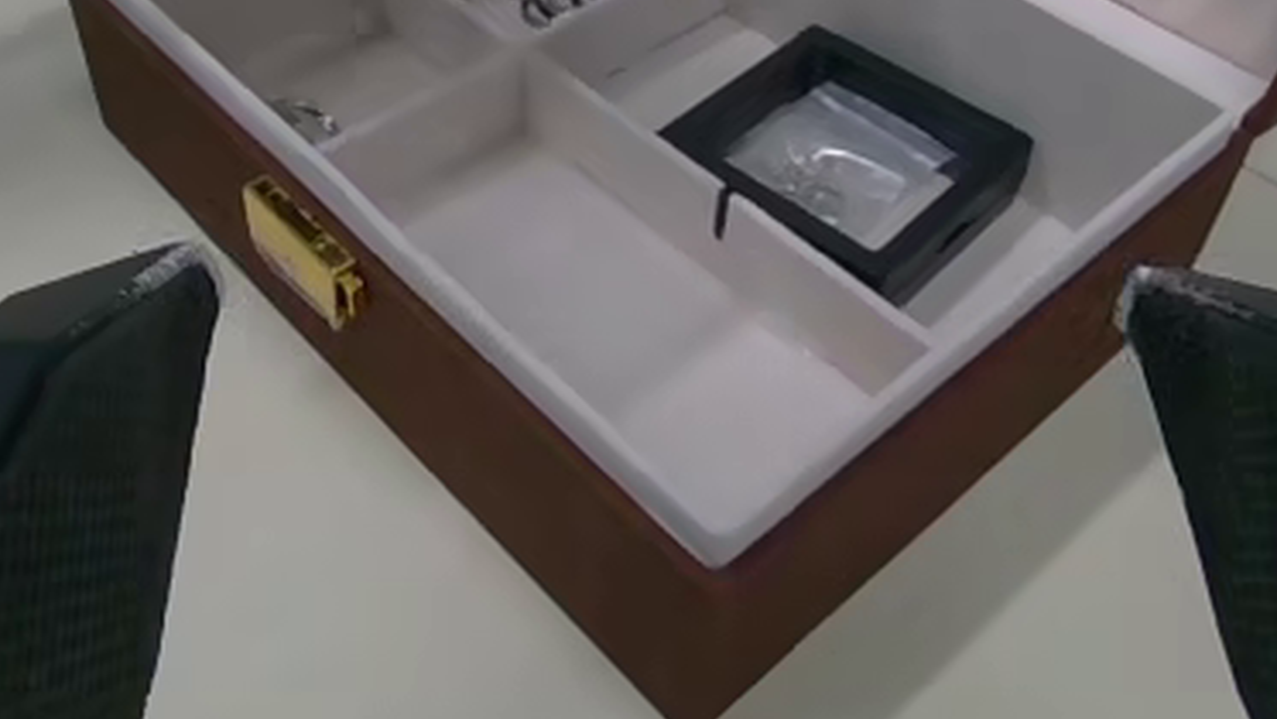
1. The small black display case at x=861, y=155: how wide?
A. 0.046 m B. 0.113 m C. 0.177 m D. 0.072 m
D
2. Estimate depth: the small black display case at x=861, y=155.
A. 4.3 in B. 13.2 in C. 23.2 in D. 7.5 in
B
